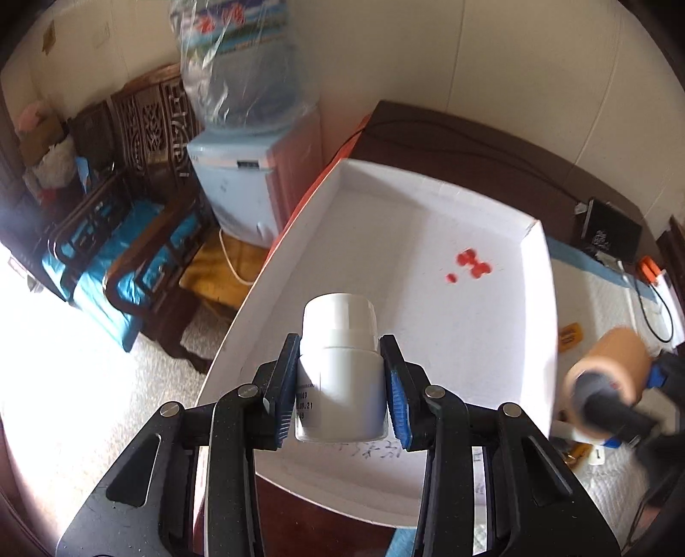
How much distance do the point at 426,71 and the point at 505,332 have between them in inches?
22.52

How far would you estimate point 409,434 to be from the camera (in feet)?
0.218

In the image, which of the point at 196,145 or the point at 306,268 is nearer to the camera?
the point at 306,268

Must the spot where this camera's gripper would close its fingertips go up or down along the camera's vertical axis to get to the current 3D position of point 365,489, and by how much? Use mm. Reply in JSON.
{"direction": "down", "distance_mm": 112}

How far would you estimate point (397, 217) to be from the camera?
0.916 feet

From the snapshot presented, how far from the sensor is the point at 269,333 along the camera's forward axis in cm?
20.8

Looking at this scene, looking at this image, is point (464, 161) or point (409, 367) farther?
point (464, 161)

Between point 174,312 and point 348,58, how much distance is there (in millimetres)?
930

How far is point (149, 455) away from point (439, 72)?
2.298ft

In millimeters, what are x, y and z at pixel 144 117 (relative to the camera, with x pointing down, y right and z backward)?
(-594, -718, -630)

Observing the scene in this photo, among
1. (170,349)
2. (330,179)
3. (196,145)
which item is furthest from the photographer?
(170,349)

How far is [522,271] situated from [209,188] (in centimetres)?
68.3

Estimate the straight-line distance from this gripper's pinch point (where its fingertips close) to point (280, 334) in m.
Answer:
0.091

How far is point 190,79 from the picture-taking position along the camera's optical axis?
344 millimetres

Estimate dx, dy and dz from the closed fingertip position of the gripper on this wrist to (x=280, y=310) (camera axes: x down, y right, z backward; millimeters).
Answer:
(-8, -50, -88)

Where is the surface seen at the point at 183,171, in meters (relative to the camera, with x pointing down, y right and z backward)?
(-0.374, -0.541, -0.743)

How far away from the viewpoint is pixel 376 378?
94 millimetres

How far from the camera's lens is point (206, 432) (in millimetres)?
64

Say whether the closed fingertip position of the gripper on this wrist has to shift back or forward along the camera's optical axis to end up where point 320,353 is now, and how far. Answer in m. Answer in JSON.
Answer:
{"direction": "back", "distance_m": 0.034}

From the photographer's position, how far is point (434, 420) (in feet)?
0.222

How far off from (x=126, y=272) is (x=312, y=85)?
0.612 meters

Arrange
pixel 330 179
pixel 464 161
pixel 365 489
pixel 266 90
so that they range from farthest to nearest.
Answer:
pixel 266 90 → pixel 464 161 → pixel 330 179 → pixel 365 489

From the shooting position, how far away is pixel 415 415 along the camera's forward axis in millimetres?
70

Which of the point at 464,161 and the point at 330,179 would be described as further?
the point at 464,161

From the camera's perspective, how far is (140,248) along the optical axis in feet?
1.651

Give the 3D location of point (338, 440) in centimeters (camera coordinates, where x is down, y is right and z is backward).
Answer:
(5.8, -0.1, -8.2)

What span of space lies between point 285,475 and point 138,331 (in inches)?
29.07
